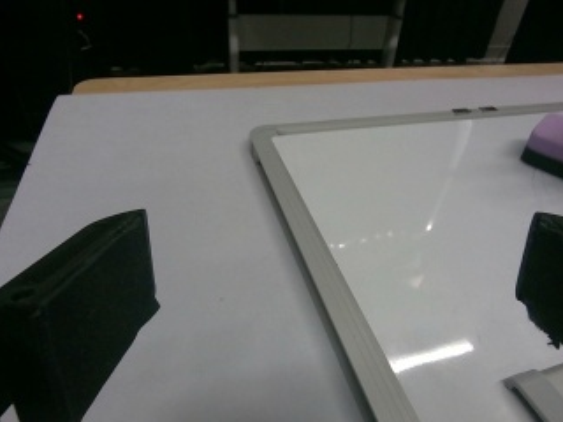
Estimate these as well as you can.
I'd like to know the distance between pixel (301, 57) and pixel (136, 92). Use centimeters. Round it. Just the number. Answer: 182
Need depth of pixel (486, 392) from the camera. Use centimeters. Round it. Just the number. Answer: 16
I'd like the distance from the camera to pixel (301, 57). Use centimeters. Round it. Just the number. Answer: 205
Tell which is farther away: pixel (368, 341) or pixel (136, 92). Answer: pixel (136, 92)
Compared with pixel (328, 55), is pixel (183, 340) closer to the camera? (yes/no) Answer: yes
